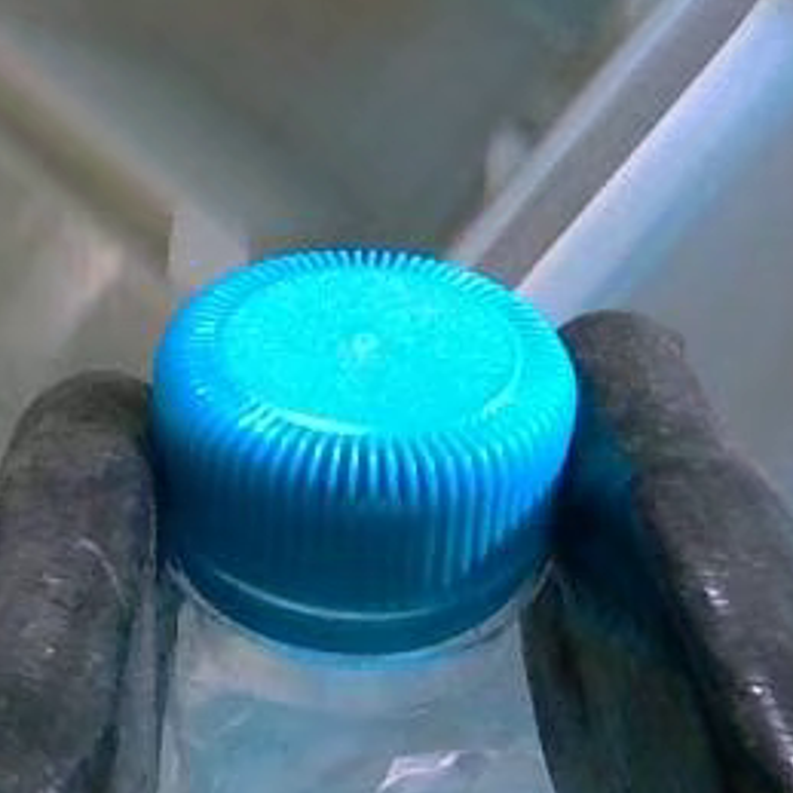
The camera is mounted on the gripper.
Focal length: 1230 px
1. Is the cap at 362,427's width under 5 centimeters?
Yes.
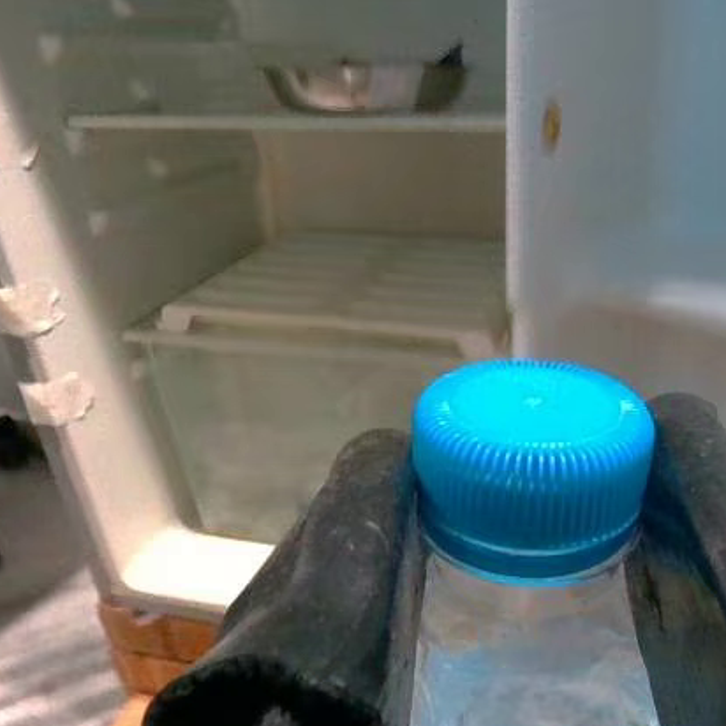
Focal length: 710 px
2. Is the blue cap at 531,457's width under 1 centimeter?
No.
